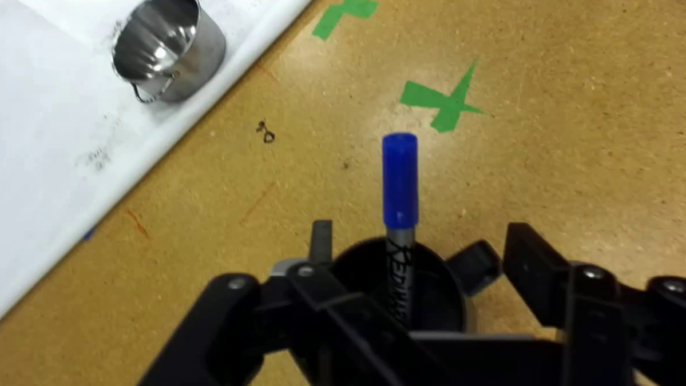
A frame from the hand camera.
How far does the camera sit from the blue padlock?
not in frame
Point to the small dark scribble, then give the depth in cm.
column 269, row 135, 41 centimetres
